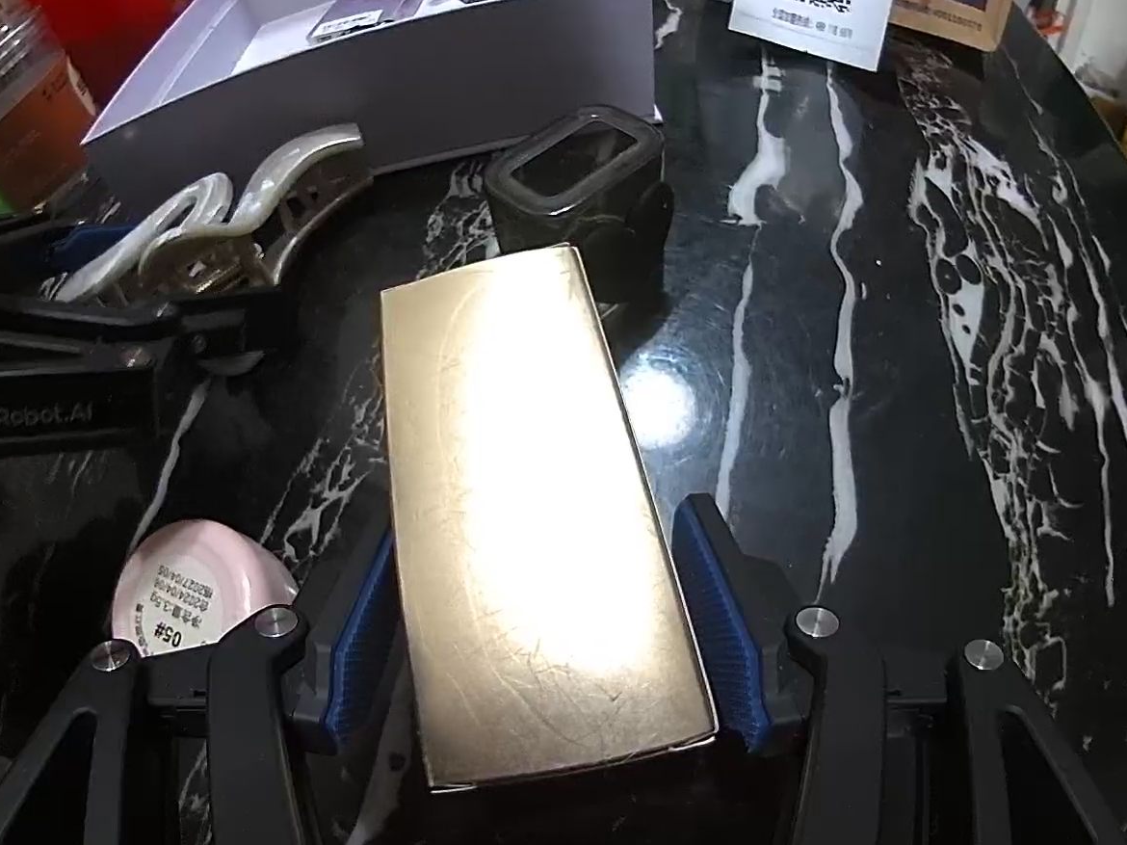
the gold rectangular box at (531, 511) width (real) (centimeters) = 4.3
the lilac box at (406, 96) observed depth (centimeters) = 18.5
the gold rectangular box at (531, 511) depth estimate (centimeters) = 9.4
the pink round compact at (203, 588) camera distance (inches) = 4.2
